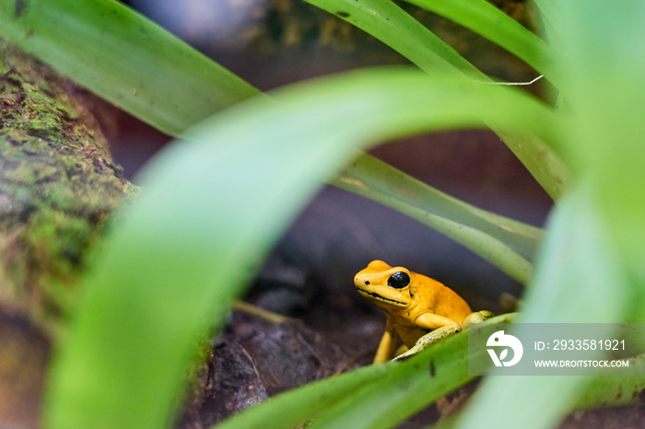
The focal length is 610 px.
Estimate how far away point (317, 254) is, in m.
0.252
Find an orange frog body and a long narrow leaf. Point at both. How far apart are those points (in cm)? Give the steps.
Orange frog body: at (413, 308), depth ≈ 19.6 cm
Long narrow leaf: at (433, 202), depth ≈ 19.0 cm
Difference in the image plane ≈ 3.4 cm
Depth difference = 19.6 − 19.0 = 0.6 cm
Distance = √(difference in the image plane² + depth difference²) = √(3.4² + 0.6²) = 3.5 cm
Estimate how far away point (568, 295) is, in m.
0.101
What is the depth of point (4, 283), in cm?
13.6
